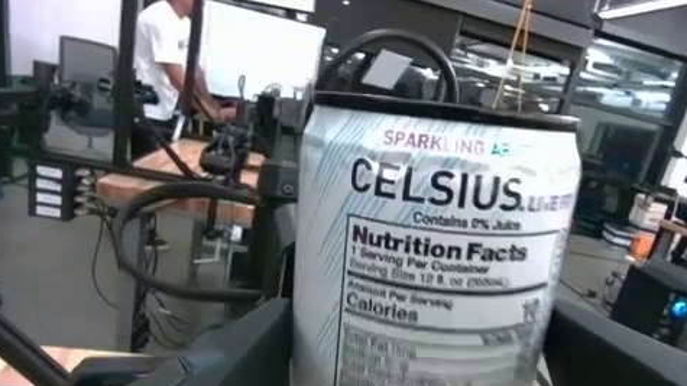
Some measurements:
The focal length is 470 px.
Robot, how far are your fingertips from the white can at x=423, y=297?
3.7 cm.
